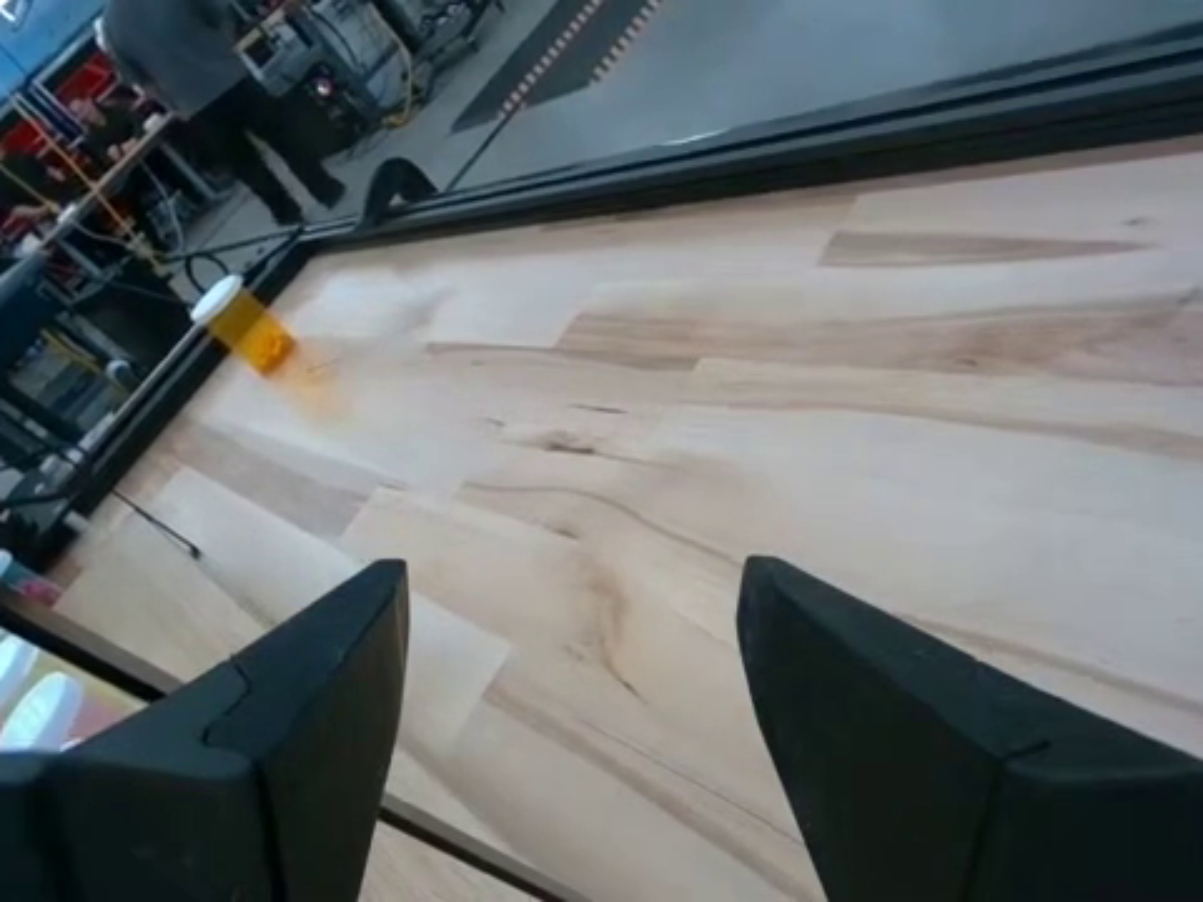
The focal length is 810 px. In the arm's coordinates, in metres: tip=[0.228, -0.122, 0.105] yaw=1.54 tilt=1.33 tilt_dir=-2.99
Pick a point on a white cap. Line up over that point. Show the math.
White cap: pixel (36, 727)
Where the gripper would land: (891, 899)
Error right in the image: about -0.214 m
Error up in the image: about 0.075 m
Image right, in the arm's axes = (cos(yaw), sin(yaw)) = (cos(1.54), sin(1.54)) = (0.031, 1.000)
Image up, in the arm's axes = (-sin(yaw), cos(yaw)) = (-1.000, 0.031)
Move = error right * image right + error up * image up = -0.214 * (0.031, 1.000) + 0.075 * (-1.000, 0.031) = (-0.082, -0.212) m
Goal = tip + move = (0.228, -0.122) + (-0.082, -0.212) = (0.146, -0.334) m
Distance to move = sqrt((-0.082)^2 + (-0.212)^2) = 0.227 m
Already lined up (within 0.02 m)? 0.227 >= 0.02, so no
